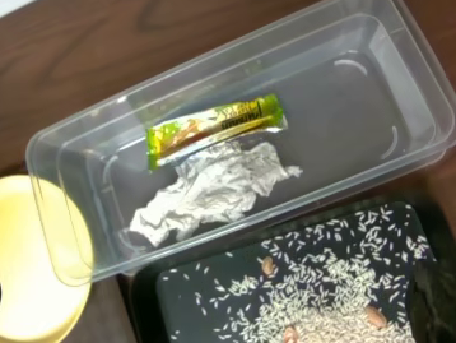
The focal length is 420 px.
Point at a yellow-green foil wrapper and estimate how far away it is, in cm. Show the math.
Position in the image: (189, 133)
Edge pixels: (147, 149), (280, 107)
Apparent size = sqrt((280 - 147)^2 + (149 - 107)^2) = 139 px
True size ≈ 13.3 cm
Distance = focal length * true size / apparent size = 420 * 13.3 / 139 = 40.2 cm
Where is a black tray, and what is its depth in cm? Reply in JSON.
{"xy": [414, 208], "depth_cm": 35.3}
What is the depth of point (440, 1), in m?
0.38
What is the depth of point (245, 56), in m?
0.36
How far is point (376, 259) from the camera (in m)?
0.35
